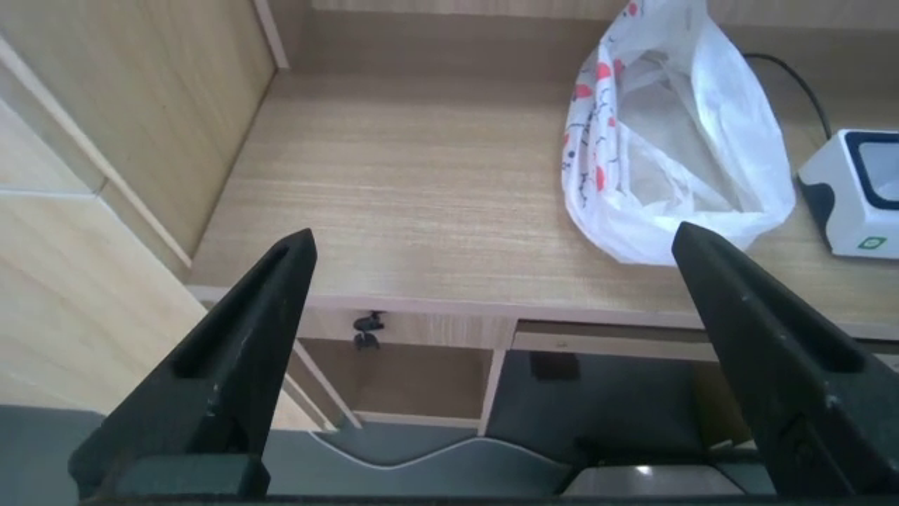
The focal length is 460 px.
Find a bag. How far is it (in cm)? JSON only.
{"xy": [674, 134], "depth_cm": 52.0}
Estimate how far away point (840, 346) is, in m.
0.084
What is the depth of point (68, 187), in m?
0.334
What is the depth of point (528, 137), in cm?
53.3
